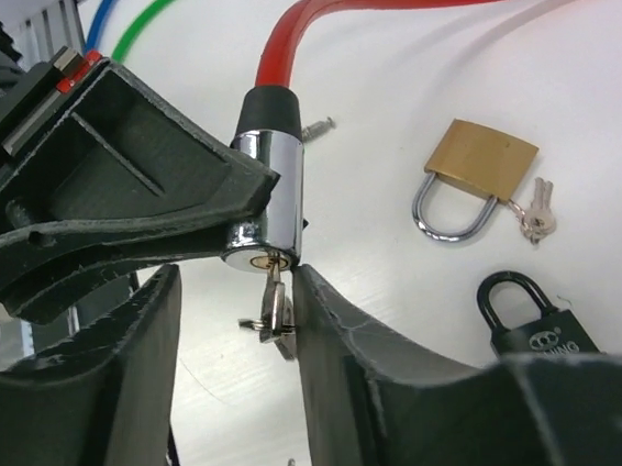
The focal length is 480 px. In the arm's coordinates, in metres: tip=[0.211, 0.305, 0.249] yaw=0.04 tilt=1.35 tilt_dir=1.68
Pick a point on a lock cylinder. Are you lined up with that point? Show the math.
Lock cylinder: at (266, 236)
Going straight down, the gripper lands at: (237, 272)
Gap right in the picture: about 0.013 m
Gap up in the picture: about 0.004 m
Picture right, in the arm's axes = (cos(yaw), sin(yaw)) = (cos(0.04), sin(0.04)) = (0.999, 0.040)
Picture up, in the arm's axes = (-sin(yaw), cos(yaw)) = (-0.040, 0.999)
Move = gap right * picture right + gap up * picture up = 0.013 * (0.999, 0.040) + 0.004 * (-0.040, 0.999) = (0.013, 0.005) m
Target = tip + move = (0.211, 0.305) + (0.013, 0.005) = (0.224, 0.310) m
Length of the move = sqrt(0.013^2 + 0.005^2) = 0.014 m
Lined up (within 0.02 m)? 0.014 < 0.02, so yes
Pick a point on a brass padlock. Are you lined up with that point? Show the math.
Brass padlock: at (479, 162)
Going straight down, the gripper lands at: (237, 272)
Gap right in the picture: about 0.120 m
Gap up in the picture: about 0.147 m
Picture right, in the arm's axes = (cos(yaw), sin(yaw)) = (cos(0.04), sin(0.04)) = (0.999, 0.040)
Picture up, in the arm's axes = (-sin(yaw), cos(yaw)) = (-0.040, 0.999)
Move = gap right * picture right + gap up * picture up = 0.120 * (0.999, 0.040) + 0.147 * (-0.040, 0.999) = (0.114, 0.152) m
Target = tip + move = (0.211, 0.305) + (0.114, 0.152) = (0.325, 0.457) m
Length of the move = sqrt(0.114^2 + 0.152^2) = 0.190 m
Lined up (within 0.02 m)? 0.190 >= 0.02, so no
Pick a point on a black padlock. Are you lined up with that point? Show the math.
Black padlock: at (554, 335)
Going straight down, the gripper lands at: (237, 272)
Gap right in the picture: about 0.136 m
Gap up in the picture: about 0.012 m, after correcting for the viewing angle (in raw pixels, the point is below the landing spot)
Picture right, in the arm's axes = (cos(yaw), sin(yaw)) = (cos(0.04), sin(0.04)) = (0.999, 0.040)
Picture up, in the arm's axes = (-sin(yaw), cos(yaw)) = (-0.040, 0.999)
Move = gap right * picture right + gap up * picture up = 0.136 * (0.999, 0.040) + 0.012 * (-0.040, 0.999) = (0.135, 0.017) m
Target = tip + move = (0.211, 0.305) + (0.135, 0.017) = (0.346, 0.322) m
Length of the move = sqrt(0.135^2 + 0.017^2) = 0.136 m
Lined up (within 0.02 m)? 0.136 >= 0.02, so no
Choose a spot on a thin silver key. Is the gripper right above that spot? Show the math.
Thin silver key: at (537, 222)
Going straight down, the gripper lands at: (237, 272)
Gap right in the picture: about 0.151 m
Gap up in the picture: about 0.097 m
Picture right, in the arm's axes = (cos(yaw), sin(yaw)) = (cos(0.04), sin(0.04)) = (0.999, 0.040)
Picture up, in the arm's axes = (-sin(yaw), cos(yaw)) = (-0.040, 0.999)
Move = gap right * picture right + gap up * picture up = 0.151 * (0.999, 0.040) + 0.097 * (-0.040, 0.999) = (0.147, 0.103) m
Target = tip + move = (0.211, 0.305) + (0.147, 0.103) = (0.358, 0.408) m
Length of the move = sqrt(0.147^2 + 0.103^2) = 0.179 m
Lined up (within 0.02 m)? 0.179 >= 0.02, so no
